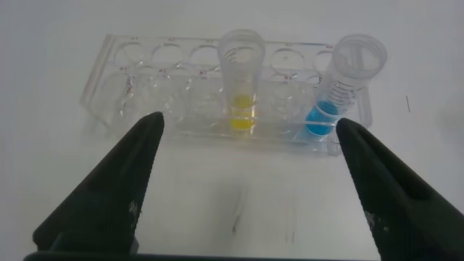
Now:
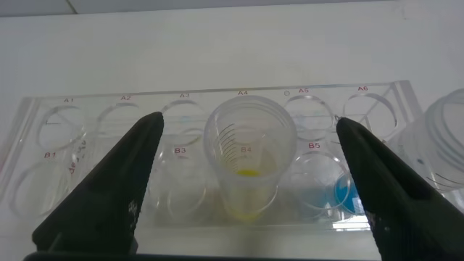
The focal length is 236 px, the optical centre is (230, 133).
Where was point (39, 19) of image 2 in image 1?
out of view
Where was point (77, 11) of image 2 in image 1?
out of view
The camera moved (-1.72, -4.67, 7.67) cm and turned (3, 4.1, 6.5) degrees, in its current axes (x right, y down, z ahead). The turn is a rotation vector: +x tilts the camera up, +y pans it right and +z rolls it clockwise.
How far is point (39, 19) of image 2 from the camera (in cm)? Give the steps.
Same point in image 1: out of view, so can't triangulate
Estimated depth ≈ 30.2 cm
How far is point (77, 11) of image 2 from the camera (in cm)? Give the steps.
Same point in image 1: out of view, so can't triangulate
Estimated depth ≈ 29.6 cm
